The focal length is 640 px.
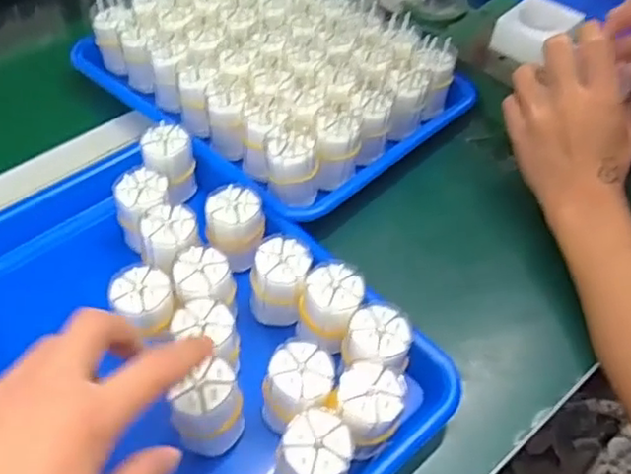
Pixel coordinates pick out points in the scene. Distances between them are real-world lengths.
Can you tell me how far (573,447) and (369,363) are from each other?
14.39 inches

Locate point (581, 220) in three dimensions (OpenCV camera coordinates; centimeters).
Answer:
(19.2, -1.2, 47.4)

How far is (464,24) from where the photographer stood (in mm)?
636

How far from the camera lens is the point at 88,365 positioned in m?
0.29

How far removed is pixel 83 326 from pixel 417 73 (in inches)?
14.23

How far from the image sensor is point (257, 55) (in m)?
0.56

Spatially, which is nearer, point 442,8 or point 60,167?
point 60,167

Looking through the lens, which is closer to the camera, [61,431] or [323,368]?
[61,431]

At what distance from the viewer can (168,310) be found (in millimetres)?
398

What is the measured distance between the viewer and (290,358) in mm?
374

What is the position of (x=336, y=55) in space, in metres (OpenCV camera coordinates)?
(0.018, -0.156, 0.552)

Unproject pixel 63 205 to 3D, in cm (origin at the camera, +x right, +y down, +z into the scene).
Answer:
(-20.4, -2.5, 50.8)

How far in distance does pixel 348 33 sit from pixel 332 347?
0.31 metres

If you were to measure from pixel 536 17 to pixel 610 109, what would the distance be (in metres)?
0.17

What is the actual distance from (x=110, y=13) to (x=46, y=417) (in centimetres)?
44.5

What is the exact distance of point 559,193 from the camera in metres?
0.49

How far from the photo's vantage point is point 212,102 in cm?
52.1

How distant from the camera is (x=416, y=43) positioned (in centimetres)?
58.0

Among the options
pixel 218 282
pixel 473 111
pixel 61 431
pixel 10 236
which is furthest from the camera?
pixel 473 111

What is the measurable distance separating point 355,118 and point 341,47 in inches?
4.04

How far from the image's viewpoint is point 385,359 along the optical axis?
0.38 metres

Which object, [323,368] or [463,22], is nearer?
[323,368]

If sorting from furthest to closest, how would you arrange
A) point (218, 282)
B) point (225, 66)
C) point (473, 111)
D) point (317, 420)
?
point (473, 111) → point (225, 66) → point (218, 282) → point (317, 420)
